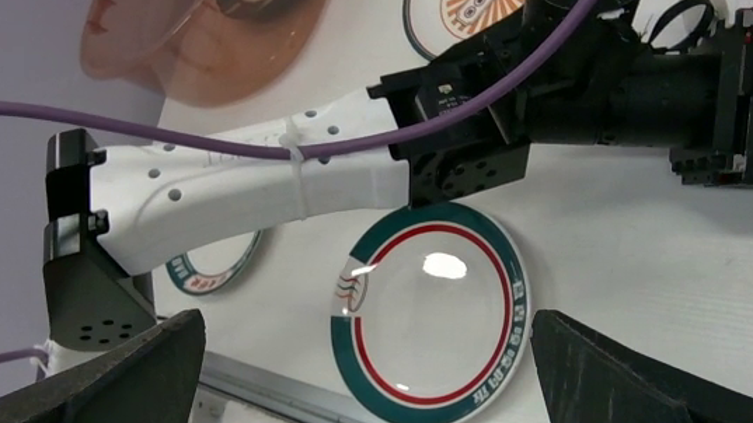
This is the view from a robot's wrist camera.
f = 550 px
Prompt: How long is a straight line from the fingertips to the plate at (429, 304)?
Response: The distance from the fingertips to the plate at (429, 304) is 34.3 cm.

